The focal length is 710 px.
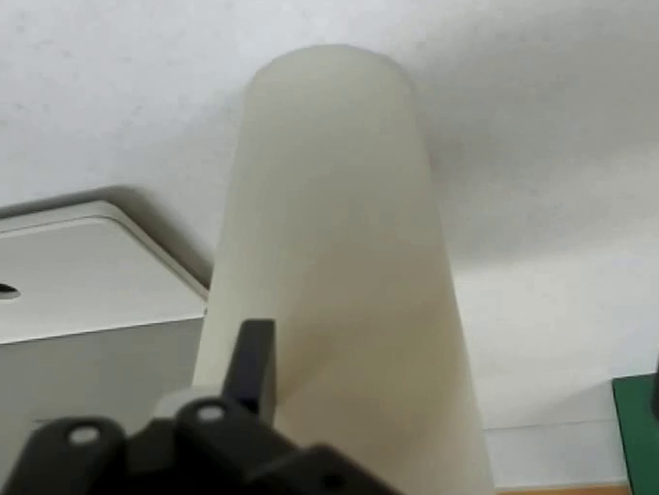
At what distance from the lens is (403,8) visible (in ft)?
0.697

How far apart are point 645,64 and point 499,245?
0.402ft

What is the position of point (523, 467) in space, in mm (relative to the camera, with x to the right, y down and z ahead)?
(167, 190, 605)

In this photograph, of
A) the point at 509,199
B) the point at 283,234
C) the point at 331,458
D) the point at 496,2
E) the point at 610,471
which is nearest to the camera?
the point at 331,458

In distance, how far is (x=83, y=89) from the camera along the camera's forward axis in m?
0.243

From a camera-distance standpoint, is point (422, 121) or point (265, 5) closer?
point (265, 5)

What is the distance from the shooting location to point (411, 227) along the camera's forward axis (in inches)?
7.56

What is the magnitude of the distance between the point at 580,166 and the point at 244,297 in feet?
0.542

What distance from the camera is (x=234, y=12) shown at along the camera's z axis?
0.699 feet

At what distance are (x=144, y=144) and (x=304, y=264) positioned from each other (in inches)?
4.68

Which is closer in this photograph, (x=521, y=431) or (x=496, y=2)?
(x=496, y=2)

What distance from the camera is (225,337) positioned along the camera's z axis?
0.175m

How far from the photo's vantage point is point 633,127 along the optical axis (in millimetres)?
261

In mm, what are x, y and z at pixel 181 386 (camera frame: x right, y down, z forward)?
(-71, 67, 341)

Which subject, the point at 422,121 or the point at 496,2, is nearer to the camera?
the point at 496,2

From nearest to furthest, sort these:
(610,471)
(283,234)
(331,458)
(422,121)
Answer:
(331,458) < (283,234) < (422,121) < (610,471)

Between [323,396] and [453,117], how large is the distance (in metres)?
0.135

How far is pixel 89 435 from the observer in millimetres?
106

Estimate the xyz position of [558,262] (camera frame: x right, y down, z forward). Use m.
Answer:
(0.115, 0.007, 0.354)

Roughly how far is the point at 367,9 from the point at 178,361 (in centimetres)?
20.4

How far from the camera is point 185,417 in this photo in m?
0.112

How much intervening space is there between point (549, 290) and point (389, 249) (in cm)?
22.4

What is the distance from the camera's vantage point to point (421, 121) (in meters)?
0.258
